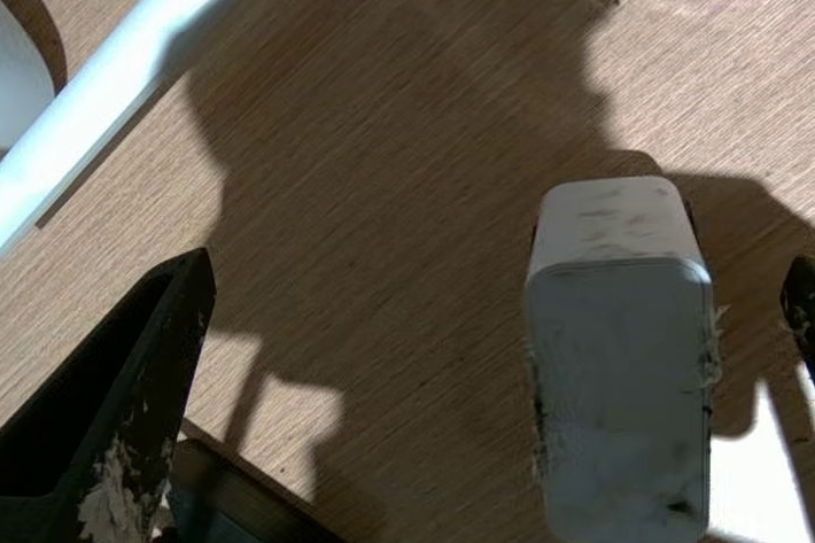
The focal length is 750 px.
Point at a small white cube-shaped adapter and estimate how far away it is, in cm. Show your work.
Position in the image: (618, 291)
Opposite edges: (532, 370), (717, 356)
Apparent size = √((717 - 532)² + (370 - 356)²) = 186 px
Physical size ≈ 2.8 cm
Depth = focal length × physical size / apparent size = 750 × 2.8 / 186 = 11.3 cm
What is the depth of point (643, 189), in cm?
13.6
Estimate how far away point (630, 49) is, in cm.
15.9
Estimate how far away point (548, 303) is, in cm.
11.2
